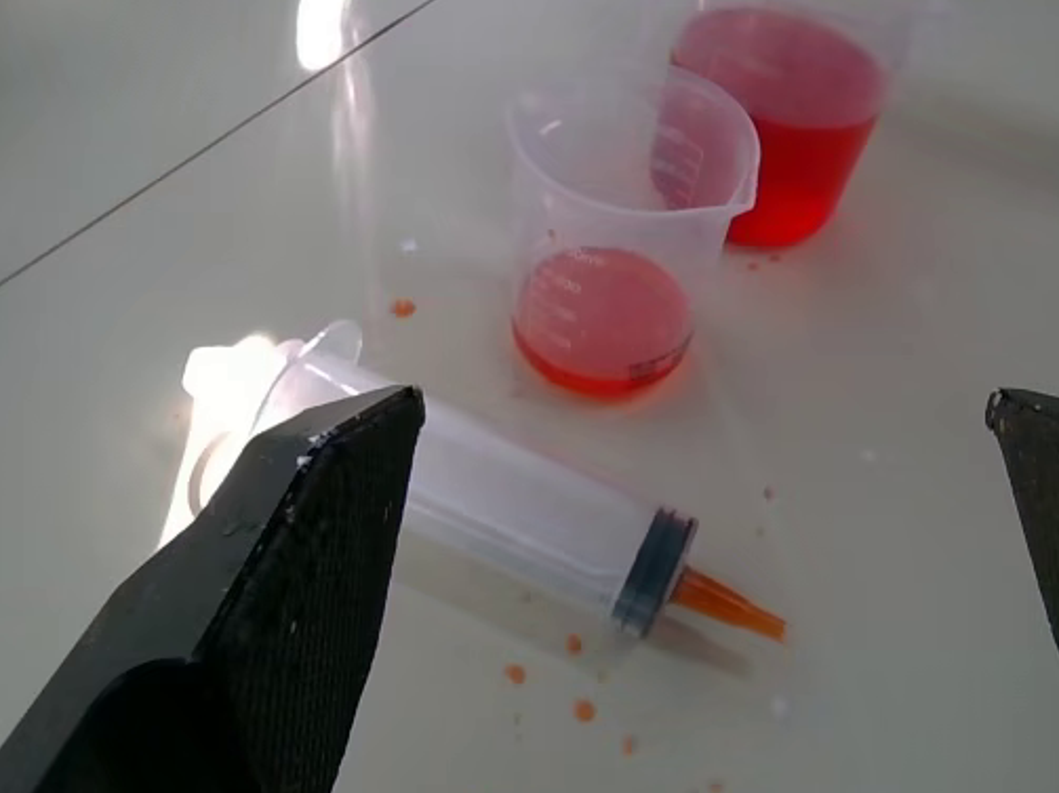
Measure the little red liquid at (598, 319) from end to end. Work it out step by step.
True size ≈ 6.0 cm
Edge pixels: (520, 293), (686, 349)
Size in the image = √((686 − 520)² + (349 − 293)²) = 175 px
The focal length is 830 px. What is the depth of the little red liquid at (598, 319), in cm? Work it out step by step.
Distance from the camera = focal length × true size ÷ size in the image = 830 × 6.0 ÷ 175 = 28.5 cm
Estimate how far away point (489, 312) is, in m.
0.308
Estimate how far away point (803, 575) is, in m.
0.253
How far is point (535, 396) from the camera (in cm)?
28.6
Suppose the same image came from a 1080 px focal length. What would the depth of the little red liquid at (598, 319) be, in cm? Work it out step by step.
Distance from the camera = focal length × true size ÷ size in the image = 1080 × 6.0 ÷ 175 = 37.0 cm
